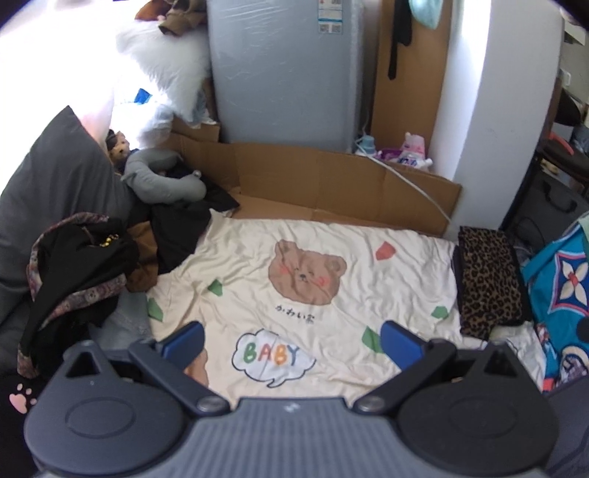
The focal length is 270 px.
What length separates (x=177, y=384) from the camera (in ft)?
0.213

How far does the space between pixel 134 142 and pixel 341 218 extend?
72.3cm

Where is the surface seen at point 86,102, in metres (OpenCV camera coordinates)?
(-0.580, -0.413, 0.511)

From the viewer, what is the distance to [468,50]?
46.3cm

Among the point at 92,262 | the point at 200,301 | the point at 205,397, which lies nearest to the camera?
the point at 205,397

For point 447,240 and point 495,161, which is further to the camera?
point 447,240

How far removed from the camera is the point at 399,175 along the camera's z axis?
2.259ft

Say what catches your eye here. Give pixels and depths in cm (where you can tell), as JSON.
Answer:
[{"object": "tall grey appliance", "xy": [279, 69], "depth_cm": 62.8}, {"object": "grey pillow", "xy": [52, 183]}, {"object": "cream bear-print blanket", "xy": [331, 257], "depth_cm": 70.1}, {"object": "flattened cardboard sheet", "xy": [313, 177], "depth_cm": 79.9}]

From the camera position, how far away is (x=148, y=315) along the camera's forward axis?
562 millimetres

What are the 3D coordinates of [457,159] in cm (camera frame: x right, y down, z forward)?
(44.2, -24.4, 61.3)

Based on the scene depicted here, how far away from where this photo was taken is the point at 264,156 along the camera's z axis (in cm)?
79.2

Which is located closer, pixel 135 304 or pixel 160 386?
pixel 160 386

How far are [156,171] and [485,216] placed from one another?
1050 millimetres

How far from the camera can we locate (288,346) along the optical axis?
1.747 ft

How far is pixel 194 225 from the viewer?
2.339ft

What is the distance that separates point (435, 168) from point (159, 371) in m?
0.937

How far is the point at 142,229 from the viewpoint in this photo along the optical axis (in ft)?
2.208

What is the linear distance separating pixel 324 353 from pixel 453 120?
0.723 metres
